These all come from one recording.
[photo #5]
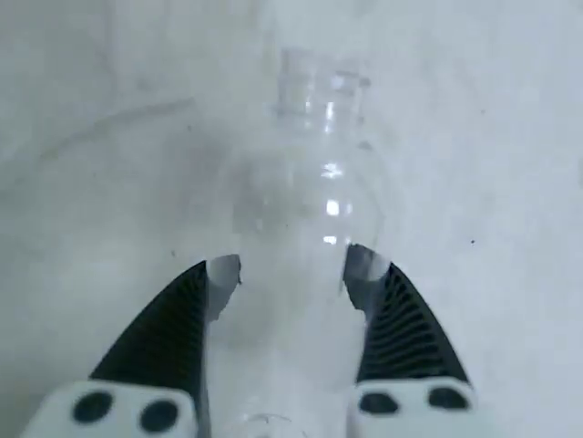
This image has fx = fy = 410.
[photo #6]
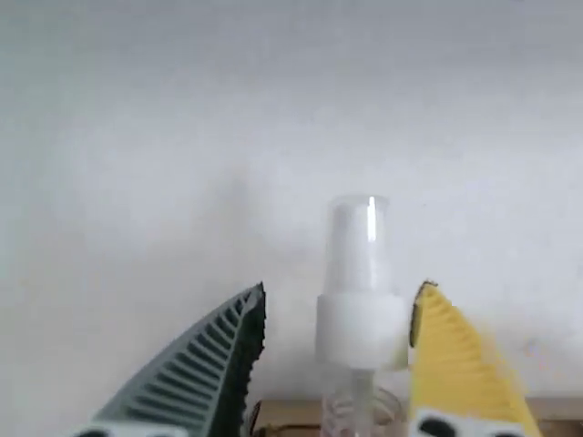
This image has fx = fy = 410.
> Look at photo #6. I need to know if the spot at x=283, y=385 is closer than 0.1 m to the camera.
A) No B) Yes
A)
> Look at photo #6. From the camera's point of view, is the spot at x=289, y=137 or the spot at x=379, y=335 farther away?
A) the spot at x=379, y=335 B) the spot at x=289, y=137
B)
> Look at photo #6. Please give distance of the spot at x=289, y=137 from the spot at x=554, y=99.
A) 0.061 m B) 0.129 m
B)
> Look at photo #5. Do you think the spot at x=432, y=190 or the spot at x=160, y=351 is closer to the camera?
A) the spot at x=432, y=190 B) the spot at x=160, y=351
B)
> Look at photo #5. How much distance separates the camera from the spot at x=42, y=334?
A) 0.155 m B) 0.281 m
A)
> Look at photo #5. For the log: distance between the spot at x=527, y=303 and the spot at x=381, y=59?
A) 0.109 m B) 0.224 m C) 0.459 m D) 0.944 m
A)
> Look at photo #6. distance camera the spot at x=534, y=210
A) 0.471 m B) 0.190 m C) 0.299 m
B)
